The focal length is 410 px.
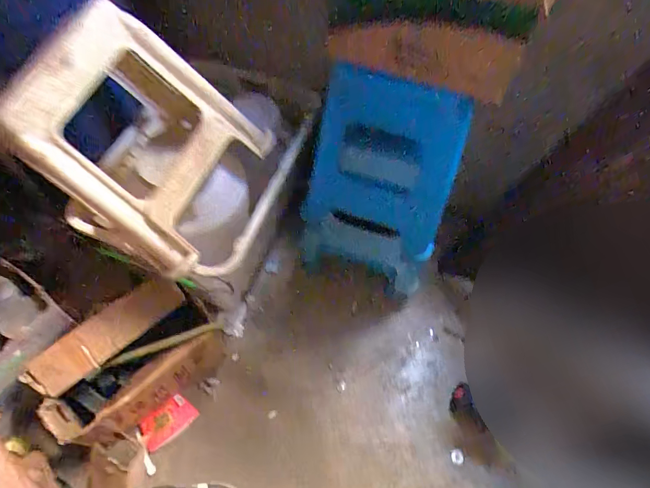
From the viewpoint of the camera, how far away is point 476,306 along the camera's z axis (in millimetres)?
1210

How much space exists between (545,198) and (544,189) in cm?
2.7

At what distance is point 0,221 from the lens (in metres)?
0.961

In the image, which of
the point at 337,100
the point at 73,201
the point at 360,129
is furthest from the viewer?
the point at 73,201

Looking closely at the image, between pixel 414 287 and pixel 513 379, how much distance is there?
390 mm

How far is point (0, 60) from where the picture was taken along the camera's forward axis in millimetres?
701

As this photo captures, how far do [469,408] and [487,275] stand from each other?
356 millimetres

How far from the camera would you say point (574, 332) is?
3.743 ft

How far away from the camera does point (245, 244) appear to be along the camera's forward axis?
0.965 m

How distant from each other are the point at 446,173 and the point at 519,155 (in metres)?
0.146

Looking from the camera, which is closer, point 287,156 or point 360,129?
point 360,129

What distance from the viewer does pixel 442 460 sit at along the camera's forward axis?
1.080 meters

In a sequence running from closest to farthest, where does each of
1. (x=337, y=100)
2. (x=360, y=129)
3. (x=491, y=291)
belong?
(x=337, y=100)
(x=360, y=129)
(x=491, y=291)

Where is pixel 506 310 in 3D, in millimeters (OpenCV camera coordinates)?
(492, 181, 1189)

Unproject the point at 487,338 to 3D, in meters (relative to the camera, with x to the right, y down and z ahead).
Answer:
(0.466, 0.276, 1.255)

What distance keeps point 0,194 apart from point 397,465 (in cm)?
120.8

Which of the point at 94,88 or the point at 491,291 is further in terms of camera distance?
the point at 491,291

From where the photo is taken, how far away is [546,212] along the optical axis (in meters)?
1.006

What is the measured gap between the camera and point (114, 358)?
3.194 ft

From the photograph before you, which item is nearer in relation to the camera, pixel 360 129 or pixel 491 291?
pixel 360 129

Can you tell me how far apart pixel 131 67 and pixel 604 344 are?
1328 mm

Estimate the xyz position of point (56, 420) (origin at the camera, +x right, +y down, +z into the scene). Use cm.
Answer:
(-62.0, 40.7, 89.5)

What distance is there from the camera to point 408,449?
110.1cm
